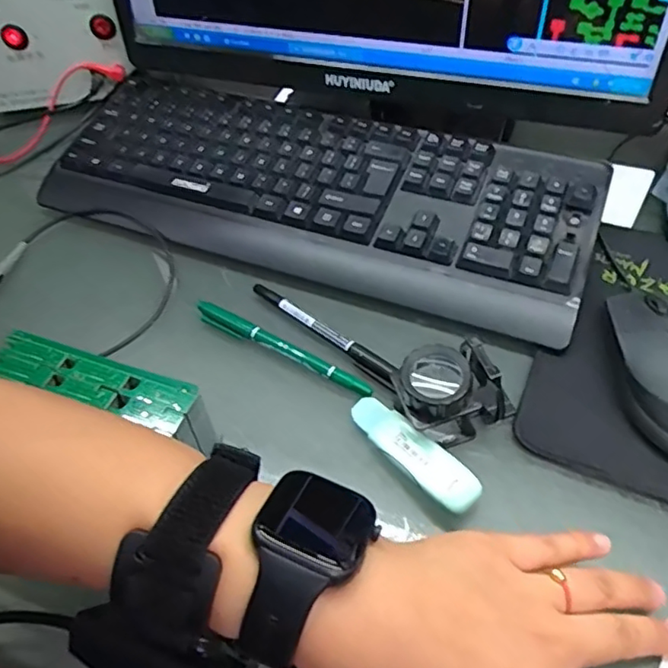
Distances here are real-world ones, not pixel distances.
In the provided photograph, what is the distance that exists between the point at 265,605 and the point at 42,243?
39.0cm

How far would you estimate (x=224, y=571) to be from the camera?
19.6 cm

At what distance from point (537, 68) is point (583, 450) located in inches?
10.38

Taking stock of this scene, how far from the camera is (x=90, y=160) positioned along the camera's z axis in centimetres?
49.3

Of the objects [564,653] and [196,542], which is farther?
[564,653]

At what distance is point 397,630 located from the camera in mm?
198

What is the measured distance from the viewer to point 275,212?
17.39 inches

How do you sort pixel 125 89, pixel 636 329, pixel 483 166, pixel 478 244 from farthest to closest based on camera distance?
pixel 125 89, pixel 483 166, pixel 478 244, pixel 636 329

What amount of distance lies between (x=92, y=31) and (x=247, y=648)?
55.9cm

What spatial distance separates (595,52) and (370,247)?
197mm

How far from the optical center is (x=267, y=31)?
468 millimetres

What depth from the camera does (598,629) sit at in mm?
245

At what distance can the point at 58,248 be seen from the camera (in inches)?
18.78

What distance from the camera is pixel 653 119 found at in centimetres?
39.7

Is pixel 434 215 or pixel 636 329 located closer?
pixel 636 329

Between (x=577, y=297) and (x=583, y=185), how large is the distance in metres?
0.095

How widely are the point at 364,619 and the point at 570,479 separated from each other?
183 millimetres

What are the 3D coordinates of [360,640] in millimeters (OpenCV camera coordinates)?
(9, 102, 194)

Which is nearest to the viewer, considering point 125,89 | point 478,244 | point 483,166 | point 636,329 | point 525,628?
point 525,628

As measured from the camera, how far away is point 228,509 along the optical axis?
0.208 meters

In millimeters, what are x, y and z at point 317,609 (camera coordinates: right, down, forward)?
(-5, 89, 190)

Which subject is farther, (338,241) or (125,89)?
(125,89)

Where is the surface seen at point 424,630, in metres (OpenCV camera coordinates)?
(0.031, 0.102, 0.201)
